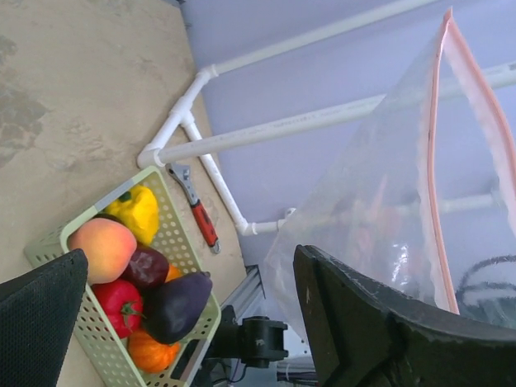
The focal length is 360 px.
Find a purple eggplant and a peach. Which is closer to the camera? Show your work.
Purple eggplant: at (176, 302), depth ≈ 48.1 cm
Peach: at (102, 238), depth ≈ 38.2 cm
Depths: 38.2 < 48.1
Closer: peach
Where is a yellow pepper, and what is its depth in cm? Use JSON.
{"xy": [134, 207], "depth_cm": 50.5}
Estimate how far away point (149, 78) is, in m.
0.71
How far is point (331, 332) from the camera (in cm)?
10.2
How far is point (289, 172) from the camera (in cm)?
90.2
